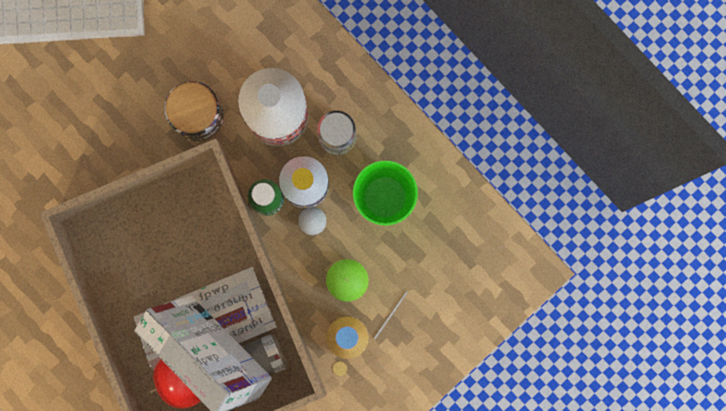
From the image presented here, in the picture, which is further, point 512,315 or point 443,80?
point 443,80

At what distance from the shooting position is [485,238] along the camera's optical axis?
11.521 feet

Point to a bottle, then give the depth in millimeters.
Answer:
(347, 337), 3335 millimeters

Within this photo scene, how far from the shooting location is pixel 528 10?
3407 millimetres

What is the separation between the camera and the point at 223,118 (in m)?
3.521

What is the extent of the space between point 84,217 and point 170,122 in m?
0.221

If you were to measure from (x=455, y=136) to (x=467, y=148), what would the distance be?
0.029 m

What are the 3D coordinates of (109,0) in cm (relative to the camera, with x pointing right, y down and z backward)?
(-36.2, -29.2, -351.6)

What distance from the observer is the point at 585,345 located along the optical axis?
4295 millimetres

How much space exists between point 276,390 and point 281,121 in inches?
17.34

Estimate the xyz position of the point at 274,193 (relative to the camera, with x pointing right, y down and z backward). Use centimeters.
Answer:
(-12.2, -1.7, -339.2)

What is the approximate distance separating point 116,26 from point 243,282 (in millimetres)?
410

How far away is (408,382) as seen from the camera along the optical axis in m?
3.502

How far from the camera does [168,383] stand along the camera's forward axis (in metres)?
3.359

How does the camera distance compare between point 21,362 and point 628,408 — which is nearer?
point 21,362

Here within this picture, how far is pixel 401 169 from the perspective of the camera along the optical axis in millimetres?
3412

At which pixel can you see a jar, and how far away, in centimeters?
(193,110), 339.2 centimeters

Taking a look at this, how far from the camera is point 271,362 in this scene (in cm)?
345.0
